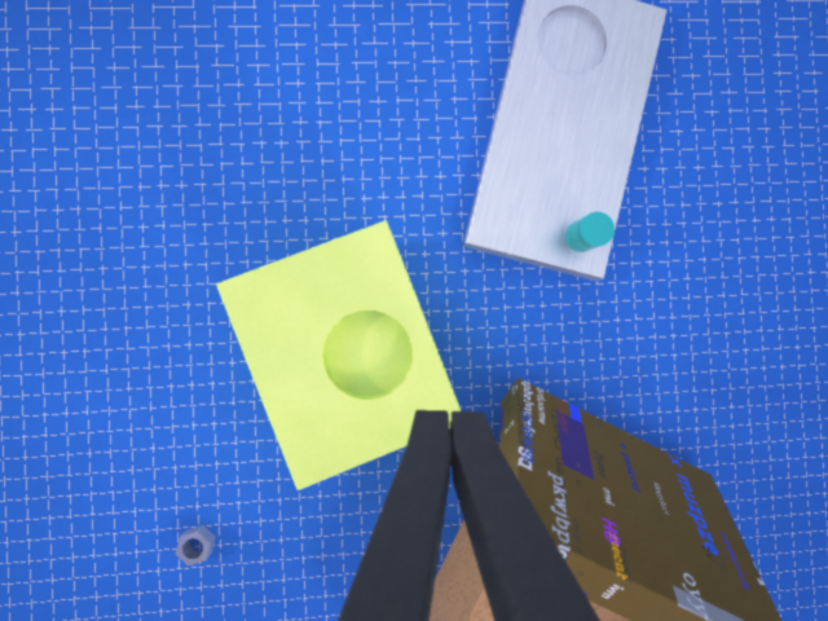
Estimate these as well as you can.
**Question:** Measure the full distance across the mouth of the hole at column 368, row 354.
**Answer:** Approx. 0.031 m.

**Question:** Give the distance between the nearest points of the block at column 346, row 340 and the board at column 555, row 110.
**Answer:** Approx. 0.031 m.

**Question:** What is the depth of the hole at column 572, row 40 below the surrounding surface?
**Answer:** Approx. 0.003 m.

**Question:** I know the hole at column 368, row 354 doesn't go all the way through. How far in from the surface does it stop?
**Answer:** Approx. 0.008 m.

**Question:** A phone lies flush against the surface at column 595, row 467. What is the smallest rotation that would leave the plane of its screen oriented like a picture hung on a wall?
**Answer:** Approx. 30°.

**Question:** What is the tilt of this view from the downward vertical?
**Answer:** Approx. 3°.

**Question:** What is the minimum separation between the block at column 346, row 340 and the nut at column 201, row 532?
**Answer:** Approx. 0.058 m.

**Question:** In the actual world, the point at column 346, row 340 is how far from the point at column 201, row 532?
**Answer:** Approx. 0.113 m.

